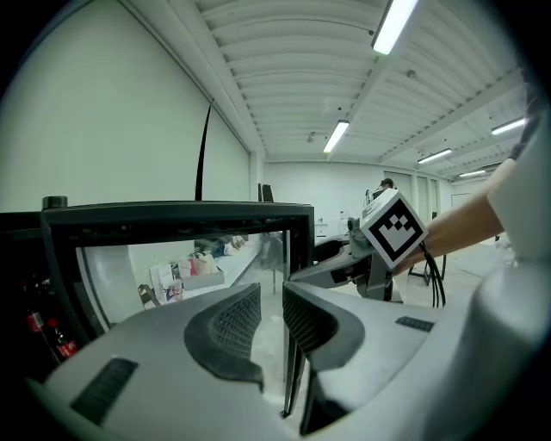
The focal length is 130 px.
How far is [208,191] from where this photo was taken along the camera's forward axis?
151.4 cm

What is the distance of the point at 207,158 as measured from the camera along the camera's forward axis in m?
1.43

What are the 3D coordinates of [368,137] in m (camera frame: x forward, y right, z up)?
(2.500, 2.360, 2.055)

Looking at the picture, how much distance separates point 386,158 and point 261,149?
13.182 ft

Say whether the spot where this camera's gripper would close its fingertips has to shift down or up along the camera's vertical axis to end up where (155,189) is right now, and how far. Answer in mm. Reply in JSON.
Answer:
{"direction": "up", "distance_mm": 288}

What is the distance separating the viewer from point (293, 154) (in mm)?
3813

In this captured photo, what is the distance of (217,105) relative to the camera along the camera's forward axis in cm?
138.4

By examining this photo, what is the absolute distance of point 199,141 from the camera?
1262mm

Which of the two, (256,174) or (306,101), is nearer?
(306,101)

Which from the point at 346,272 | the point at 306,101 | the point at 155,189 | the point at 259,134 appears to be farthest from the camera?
the point at 259,134

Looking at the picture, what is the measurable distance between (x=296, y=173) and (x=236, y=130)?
233.7cm

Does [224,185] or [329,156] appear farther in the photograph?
[329,156]

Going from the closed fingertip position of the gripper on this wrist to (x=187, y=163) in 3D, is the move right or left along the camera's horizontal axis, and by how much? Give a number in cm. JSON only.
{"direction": "left", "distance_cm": 90.7}

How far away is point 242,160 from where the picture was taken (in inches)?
103.76

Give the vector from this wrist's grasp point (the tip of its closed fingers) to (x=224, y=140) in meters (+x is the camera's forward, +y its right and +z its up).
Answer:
(1.685, -0.798, 1.297)

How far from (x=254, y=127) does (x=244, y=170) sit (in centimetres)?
98.7

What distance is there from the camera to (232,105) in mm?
1499

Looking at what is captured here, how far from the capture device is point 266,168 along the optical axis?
4021 mm

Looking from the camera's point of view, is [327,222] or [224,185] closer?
[224,185]

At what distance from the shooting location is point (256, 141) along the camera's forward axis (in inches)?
108.68

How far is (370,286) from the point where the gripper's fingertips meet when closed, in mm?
123

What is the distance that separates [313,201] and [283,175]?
4.081ft

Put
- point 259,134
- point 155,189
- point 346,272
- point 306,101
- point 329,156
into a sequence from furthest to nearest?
point 329,156
point 259,134
point 306,101
point 155,189
point 346,272

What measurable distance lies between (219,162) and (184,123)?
0.78 meters

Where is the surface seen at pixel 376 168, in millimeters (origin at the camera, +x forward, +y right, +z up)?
(3714, 3604, 1805)

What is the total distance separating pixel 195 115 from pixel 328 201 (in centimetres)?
379.6

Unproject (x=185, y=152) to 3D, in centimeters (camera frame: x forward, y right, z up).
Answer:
(108.4, -90.1, 67.7)
